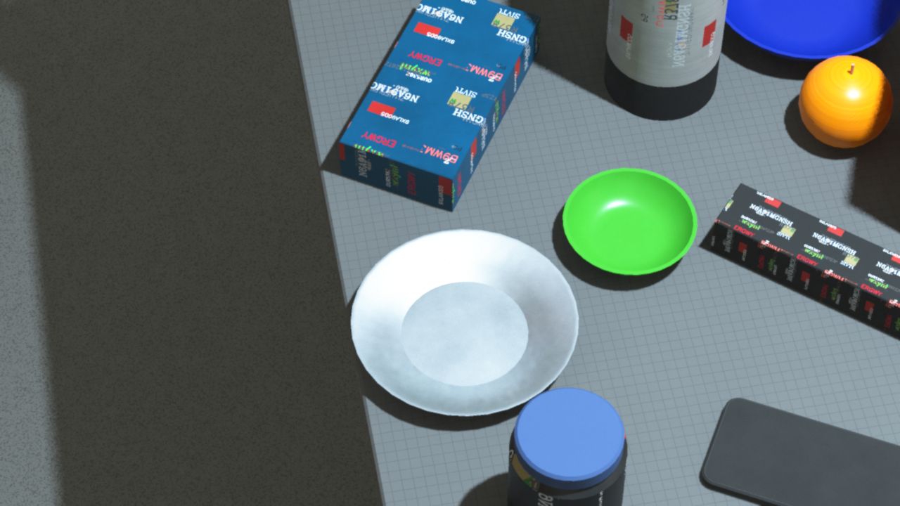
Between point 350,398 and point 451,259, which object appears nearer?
point 451,259

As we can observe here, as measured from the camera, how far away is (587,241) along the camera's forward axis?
174.6 cm

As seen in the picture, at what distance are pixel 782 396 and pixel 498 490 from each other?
216 millimetres

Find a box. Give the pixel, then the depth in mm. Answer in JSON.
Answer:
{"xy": [440, 99], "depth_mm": 1783}

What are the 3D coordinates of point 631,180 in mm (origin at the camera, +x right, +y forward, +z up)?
(135, 1767, 54)

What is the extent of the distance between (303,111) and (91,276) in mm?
328

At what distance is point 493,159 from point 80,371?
881mm

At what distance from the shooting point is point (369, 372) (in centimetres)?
166.0

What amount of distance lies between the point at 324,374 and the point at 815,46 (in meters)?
0.85

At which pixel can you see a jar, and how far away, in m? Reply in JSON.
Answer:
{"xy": [567, 452], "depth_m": 1.517}

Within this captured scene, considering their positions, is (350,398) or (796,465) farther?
(350,398)

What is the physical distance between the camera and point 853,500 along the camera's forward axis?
161.1 cm

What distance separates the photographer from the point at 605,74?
183.6cm

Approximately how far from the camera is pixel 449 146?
175.6cm

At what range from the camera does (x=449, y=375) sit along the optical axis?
167.8 cm

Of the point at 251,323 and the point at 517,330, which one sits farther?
the point at 251,323

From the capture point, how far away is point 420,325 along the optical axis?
1.70 meters

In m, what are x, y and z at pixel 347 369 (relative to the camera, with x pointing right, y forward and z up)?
(-0.110, 2.543, -0.125)

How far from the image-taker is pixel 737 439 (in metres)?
1.64
